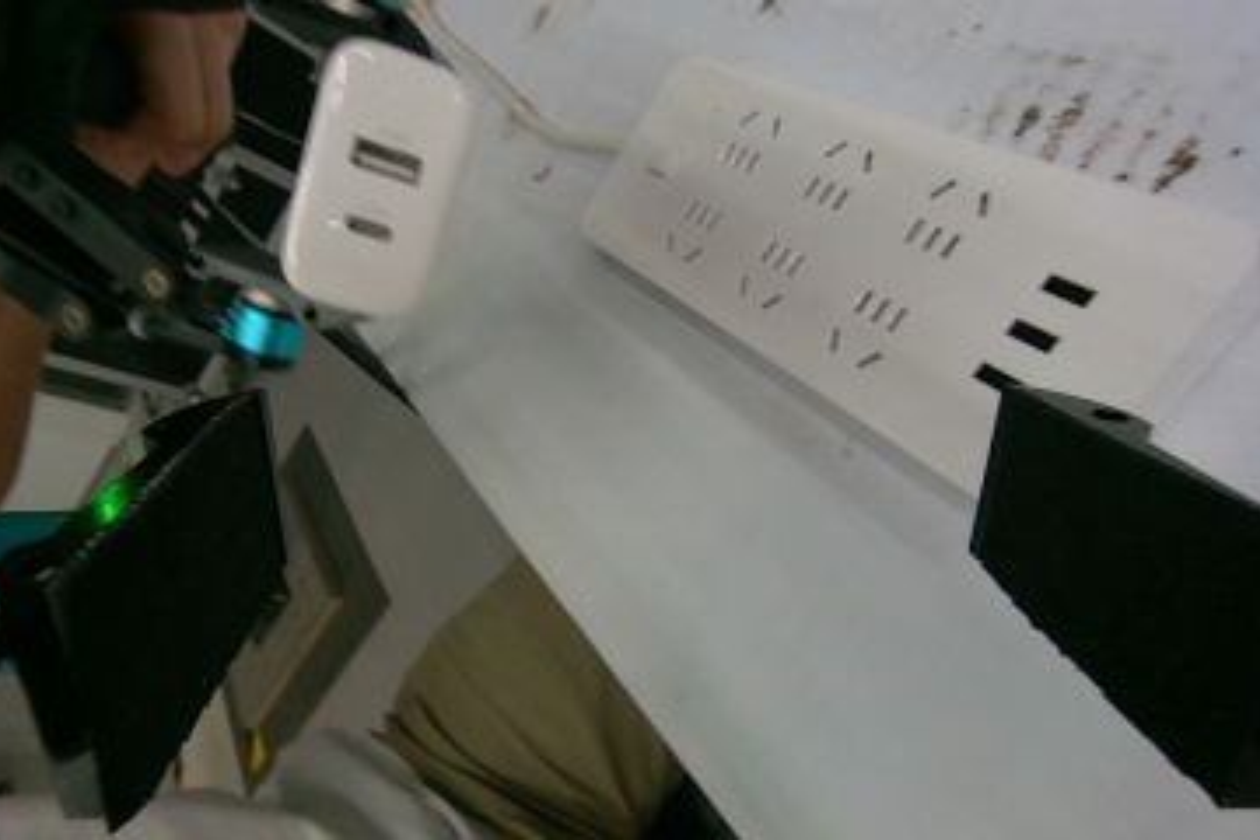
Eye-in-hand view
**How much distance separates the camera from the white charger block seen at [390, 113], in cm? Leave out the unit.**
12.8

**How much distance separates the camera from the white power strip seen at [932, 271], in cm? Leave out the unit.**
22.1

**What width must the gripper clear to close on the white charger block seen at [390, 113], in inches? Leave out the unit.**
1.0

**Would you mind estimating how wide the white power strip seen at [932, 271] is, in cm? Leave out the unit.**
9.1

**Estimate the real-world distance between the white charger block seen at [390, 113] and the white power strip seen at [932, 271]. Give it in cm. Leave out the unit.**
16.7

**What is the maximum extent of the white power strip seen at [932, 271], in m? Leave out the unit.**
0.213

